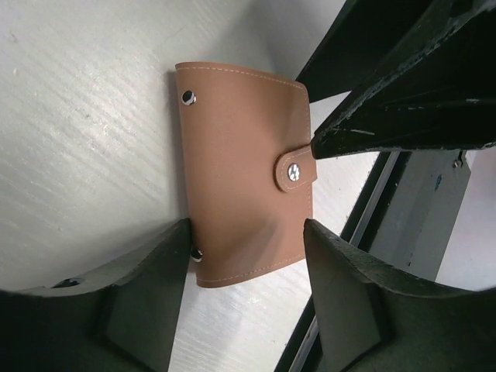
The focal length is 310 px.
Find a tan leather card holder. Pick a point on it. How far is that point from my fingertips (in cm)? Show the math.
Where the fingertips would meet: pixel (246, 225), depth ≈ 14.9 cm
Tan leather card holder: pixel (250, 168), depth ≈ 15.0 cm
Forward = object depth - fingertip depth = 15.0 - 14.9 = 0.1 cm
Right of the fingertips ≈ 0.2 cm
Down from the fingertips ≈ -2.8 cm
Total distance = √(forward² + right² + down²) = √(0.1² + 0.2² + (-2.8)²) = 2.8 cm
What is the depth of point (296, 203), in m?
0.172
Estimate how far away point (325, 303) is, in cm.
10.6
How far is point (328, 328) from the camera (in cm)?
10.2
